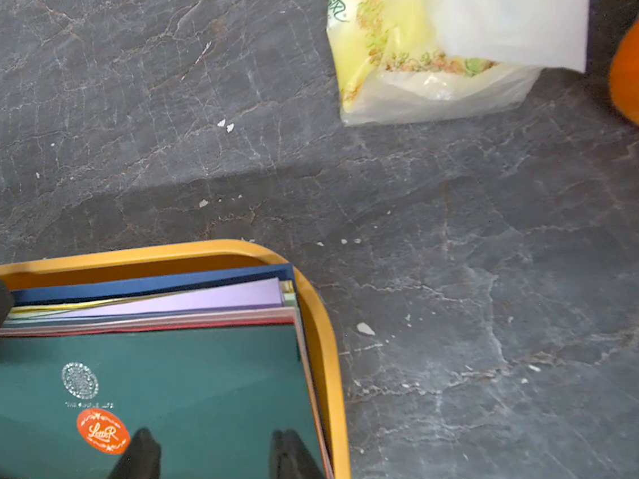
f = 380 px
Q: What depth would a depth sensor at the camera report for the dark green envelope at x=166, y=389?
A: 15.8 cm
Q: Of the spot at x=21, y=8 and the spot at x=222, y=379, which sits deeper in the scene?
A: the spot at x=21, y=8
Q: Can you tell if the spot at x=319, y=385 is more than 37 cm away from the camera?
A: no
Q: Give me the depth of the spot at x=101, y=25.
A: 27.5 cm
